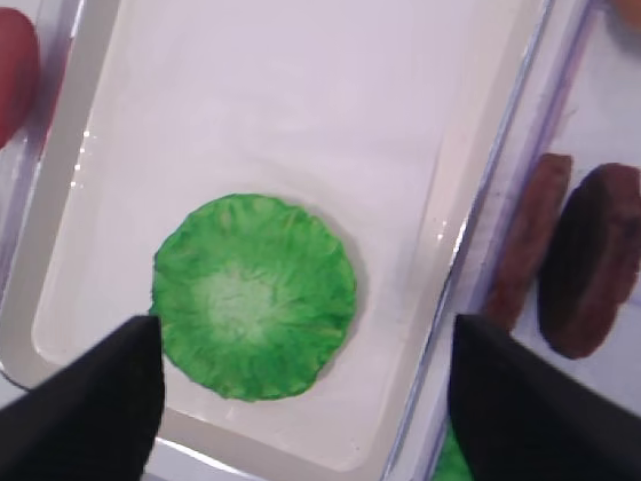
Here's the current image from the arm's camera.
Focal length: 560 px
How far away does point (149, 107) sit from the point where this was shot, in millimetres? About 347 millimetres from the camera.
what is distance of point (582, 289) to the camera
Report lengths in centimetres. Somewhere near 23.2 centimetres.
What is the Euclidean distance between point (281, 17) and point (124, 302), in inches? I'd say 7.9 inches.
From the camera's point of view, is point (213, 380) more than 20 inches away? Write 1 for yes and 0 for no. 0
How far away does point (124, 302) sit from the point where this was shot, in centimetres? The camera is 35.7 centimetres from point (124, 302).
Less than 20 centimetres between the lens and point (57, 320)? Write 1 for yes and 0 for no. 0
